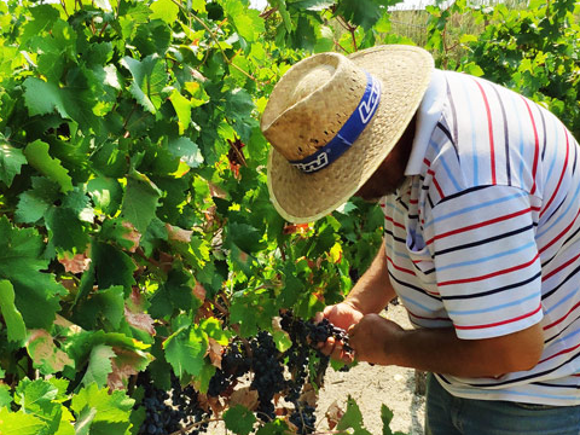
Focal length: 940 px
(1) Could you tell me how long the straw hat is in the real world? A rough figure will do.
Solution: Approximately 0.3 m.
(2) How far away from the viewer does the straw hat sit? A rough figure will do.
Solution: Approximately 1.5 m.
